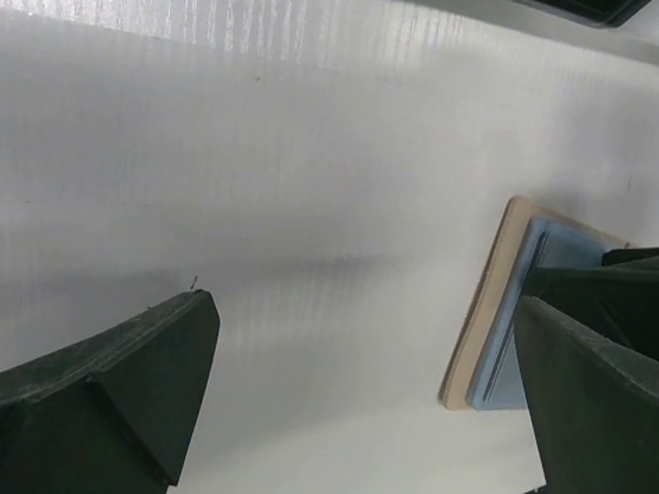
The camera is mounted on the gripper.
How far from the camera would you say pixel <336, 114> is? 7.4 inches.
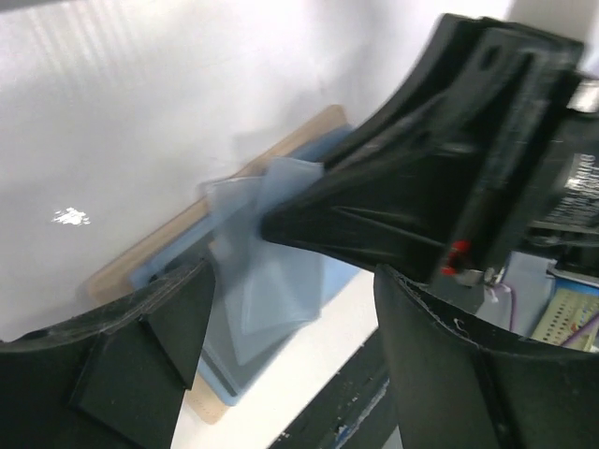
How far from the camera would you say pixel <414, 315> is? 3.6 inches.
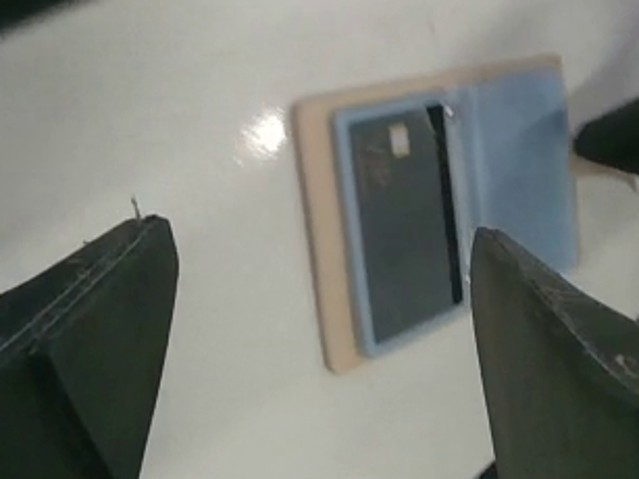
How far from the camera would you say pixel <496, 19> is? 13.8 inches.
